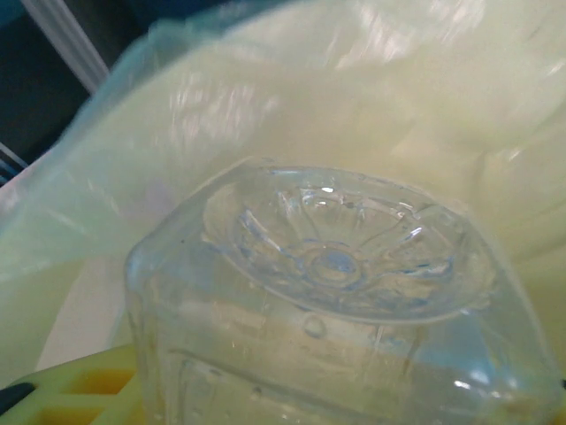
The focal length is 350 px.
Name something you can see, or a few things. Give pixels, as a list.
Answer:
- clear bottle [337,301]

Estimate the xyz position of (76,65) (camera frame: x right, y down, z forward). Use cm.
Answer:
(-31.4, -22.6, 51.7)

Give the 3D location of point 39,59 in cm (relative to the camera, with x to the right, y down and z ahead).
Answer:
(-34.7, -22.2, 48.6)

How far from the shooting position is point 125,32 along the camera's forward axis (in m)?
0.41

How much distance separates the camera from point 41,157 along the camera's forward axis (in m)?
0.53

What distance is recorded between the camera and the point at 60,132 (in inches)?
21.95

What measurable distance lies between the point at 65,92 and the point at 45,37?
0.262 feet

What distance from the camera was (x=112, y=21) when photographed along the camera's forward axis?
15.92 inches

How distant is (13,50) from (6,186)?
0.19 metres

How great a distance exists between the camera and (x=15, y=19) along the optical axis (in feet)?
1.46

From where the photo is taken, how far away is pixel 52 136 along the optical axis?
551 mm

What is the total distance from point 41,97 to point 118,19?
216 mm

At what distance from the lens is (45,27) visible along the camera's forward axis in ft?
1.53

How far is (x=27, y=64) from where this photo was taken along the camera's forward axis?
0.48 meters
